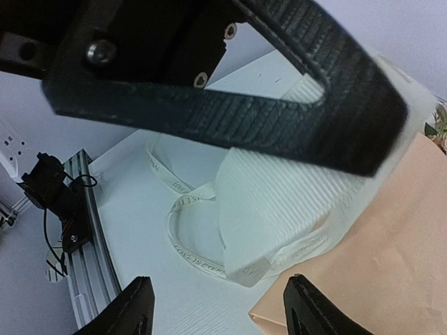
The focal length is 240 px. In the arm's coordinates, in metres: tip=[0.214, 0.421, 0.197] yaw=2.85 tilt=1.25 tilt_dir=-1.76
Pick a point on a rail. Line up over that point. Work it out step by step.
Rail: pixel (98, 241)
Where the gripper would land: (269, 327)
Error right in the image ≈ -0.284 m
Error up in the image ≈ 0.146 m
Image right, in the arm's axes = (cos(yaw), sin(yaw)) = (cos(2.85), sin(2.85)) = (-0.958, 0.287)
Image up, in the arm's axes = (-sin(yaw), cos(yaw)) = (-0.287, -0.958)
Move = error right × image right + error up × image up = -0.284 × (-0.958, 0.287) + 0.146 × (-0.287, -0.958) = (0.230, -0.221) m
Goal = tip + move = (0.214, 0.421) + (0.230, -0.221) = (0.444, 0.200) m
Length of the move = √(0.230² + (-0.221)²) = 0.319 m
Lined up before the move (within 0.02 m)? 0.319 ≥ 0.02, so no
